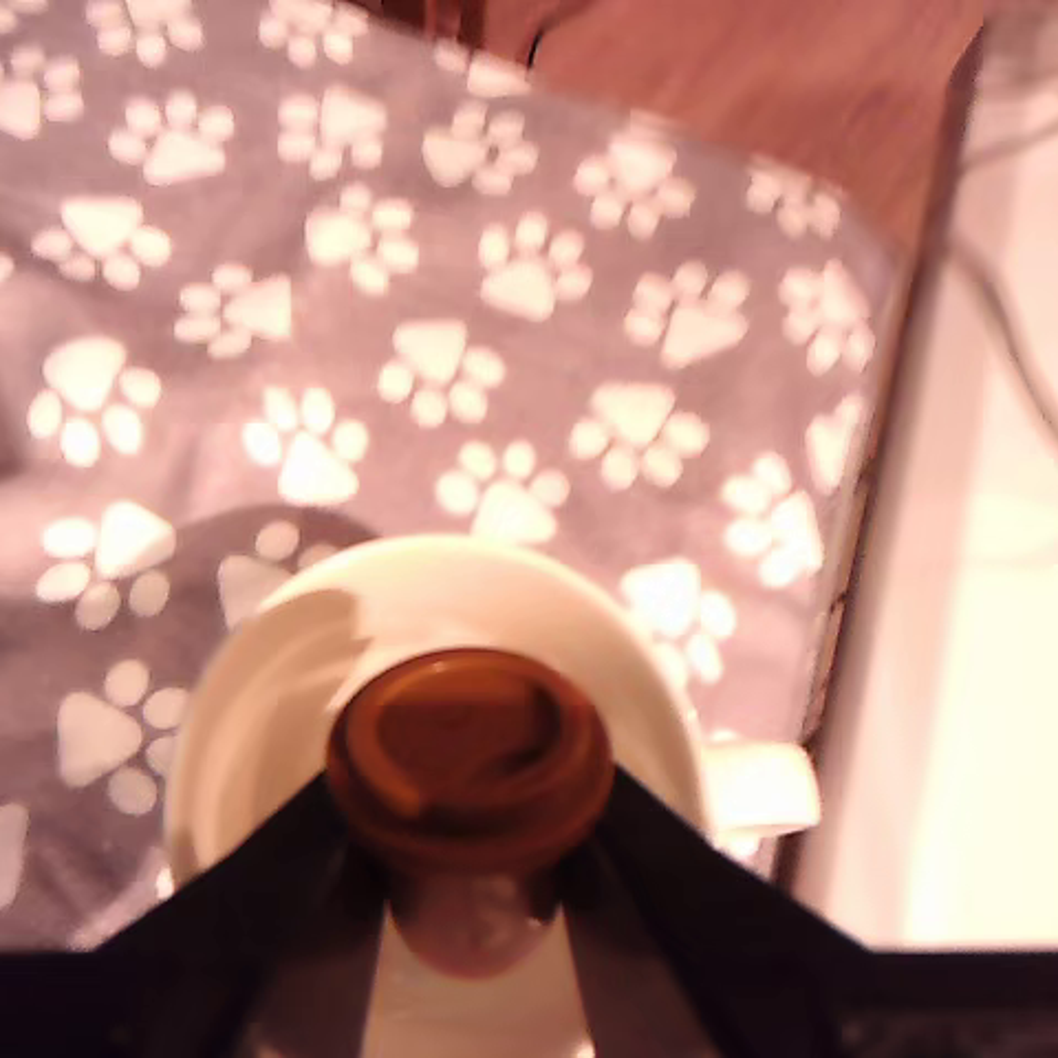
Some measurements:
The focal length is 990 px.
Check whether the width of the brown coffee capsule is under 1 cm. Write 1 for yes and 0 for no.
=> 0
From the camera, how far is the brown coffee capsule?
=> 10.2 cm.
